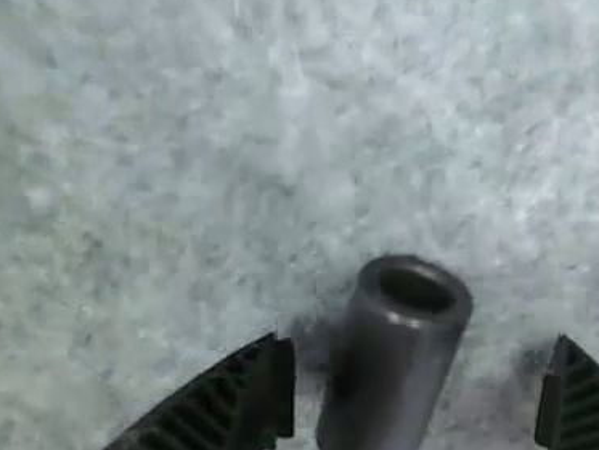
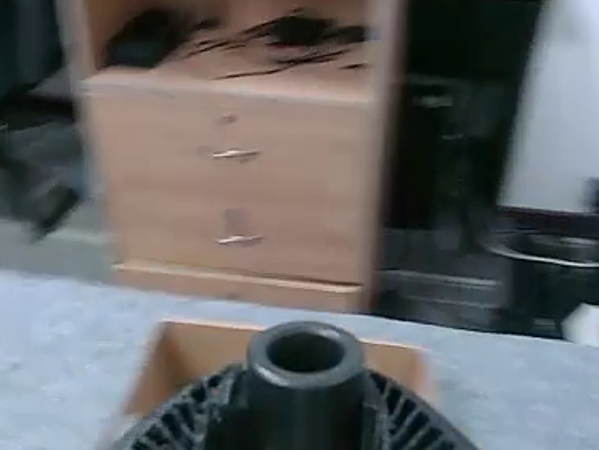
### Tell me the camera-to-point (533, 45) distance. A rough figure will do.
Around 139 cm.

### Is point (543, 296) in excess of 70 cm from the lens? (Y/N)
Y

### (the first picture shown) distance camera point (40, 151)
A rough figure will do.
It's roughly 11 cm from the lens.

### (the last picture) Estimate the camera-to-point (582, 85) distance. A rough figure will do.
About 149 cm from the camera.

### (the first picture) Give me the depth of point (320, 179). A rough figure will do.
Approximately 11 cm.

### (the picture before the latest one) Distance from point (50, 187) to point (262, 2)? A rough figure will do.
approx 4 cm

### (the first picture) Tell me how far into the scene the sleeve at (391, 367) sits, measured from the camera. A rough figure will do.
10 cm from the camera.

